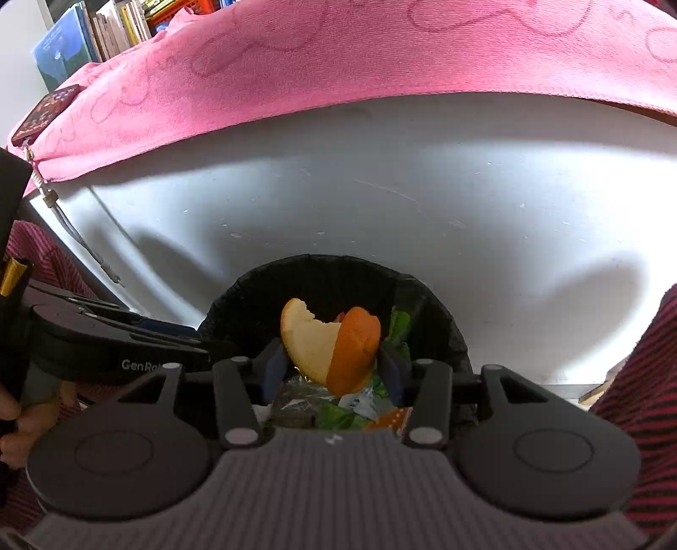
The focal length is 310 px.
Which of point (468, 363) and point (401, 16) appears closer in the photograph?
point (401, 16)

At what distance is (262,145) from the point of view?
0.26 metres

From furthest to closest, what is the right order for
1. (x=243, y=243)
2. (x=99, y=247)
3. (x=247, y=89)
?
(x=99, y=247) > (x=243, y=243) > (x=247, y=89)

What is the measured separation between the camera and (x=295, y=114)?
0.754 feet

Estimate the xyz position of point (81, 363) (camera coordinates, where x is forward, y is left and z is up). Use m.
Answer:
(0.082, 0.090, -0.034)

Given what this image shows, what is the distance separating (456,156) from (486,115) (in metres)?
0.04

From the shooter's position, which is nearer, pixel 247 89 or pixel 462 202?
pixel 247 89

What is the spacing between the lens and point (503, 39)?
10.7cm

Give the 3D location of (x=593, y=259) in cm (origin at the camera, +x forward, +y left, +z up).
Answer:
(24.4, -26.6, 1.0)

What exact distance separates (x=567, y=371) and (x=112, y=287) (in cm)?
101.5

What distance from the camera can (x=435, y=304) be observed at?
0.29 metres

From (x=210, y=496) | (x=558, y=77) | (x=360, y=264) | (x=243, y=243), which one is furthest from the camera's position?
(x=243, y=243)

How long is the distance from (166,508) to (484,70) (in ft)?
0.64

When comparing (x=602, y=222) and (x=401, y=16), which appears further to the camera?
(x=602, y=222)

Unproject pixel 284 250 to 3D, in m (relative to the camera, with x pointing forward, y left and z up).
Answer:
(0.369, 0.058, 0.022)

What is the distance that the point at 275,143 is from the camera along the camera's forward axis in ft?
0.84

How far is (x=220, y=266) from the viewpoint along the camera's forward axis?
1.445 feet

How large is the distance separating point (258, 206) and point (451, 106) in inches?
8.48

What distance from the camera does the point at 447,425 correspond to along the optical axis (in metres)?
0.06

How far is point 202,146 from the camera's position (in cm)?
27.6

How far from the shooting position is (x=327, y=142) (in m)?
0.24

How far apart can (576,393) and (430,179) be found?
54.4 centimetres

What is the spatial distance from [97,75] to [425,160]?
0.58m
